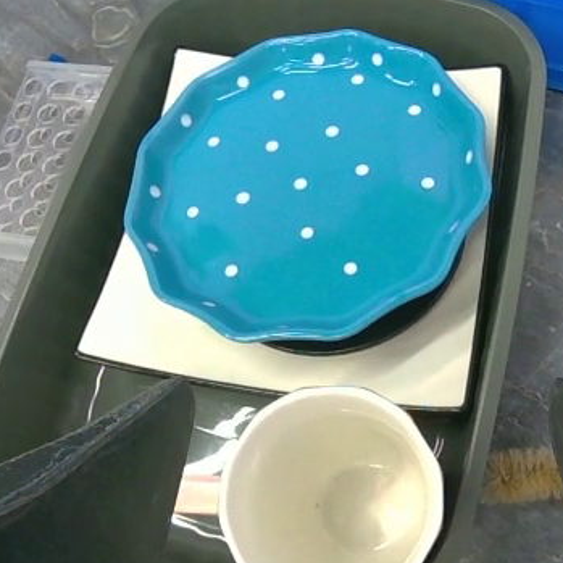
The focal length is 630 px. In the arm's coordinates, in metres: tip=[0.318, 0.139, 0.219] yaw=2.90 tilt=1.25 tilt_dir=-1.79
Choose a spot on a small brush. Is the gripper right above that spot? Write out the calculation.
Small brush: at (521, 475)
Spot straight below the gripper: (405, 486)
Gap right in the picture: about 0.059 m
Gap up in the picture: about 0.004 m
Picture right, in the arm's axes = (cos(yaw), sin(yaw)) = (cos(2.90), sin(2.90)) = (-0.971, 0.239)
Picture up, in the arm's axes = (-sin(yaw), cos(yaw)) = (-0.239, -0.971)
Move = gap right * picture right + gap up * picture up = 0.059 * (-0.971, 0.239) + 0.004 * (-0.239, -0.971) = (-0.058, 0.010) m
Goal = tip + move = (0.318, 0.139) + (-0.058, 0.010) = (0.260, 0.149) m
Distance to move = sqrt((-0.058)^2 + 0.010^2) = 0.059 m
Lined up (within 0.02 m)? 0.059 >= 0.02, so no
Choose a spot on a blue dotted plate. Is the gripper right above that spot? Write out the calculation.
Blue dotted plate: at (310, 189)
Spot straight below the gripper: (405, 486)
Gap right in the picture: about -0.046 m
Gap up in the picture: about 0.154 m
Picture right, in the arm's axes = (cos(yaw), sin(yaw)) = (cos(2.90), sin(2.90)) = (-0.971, 0.239)
Picture up, in the arm's axes = (-sin(yaw), cos(yaw)) = (-0.239, -0.971)
Move = gap right * picture right + gap up * picture up = -0.046 * (-0.971, 0.239) + 0.154 * (-0.239, -0.971) = (0.008, -0.161) m
Goal = tip + move = (0.318, 0.139) + (0.008, -0.161) = (0.326, -0.022) m
Distance to move = sqrt(0.008^2 + (-0.161)^2) = 0.161 m
Lined up (within 0.02 m)? 0.161 >= 0.02, so no
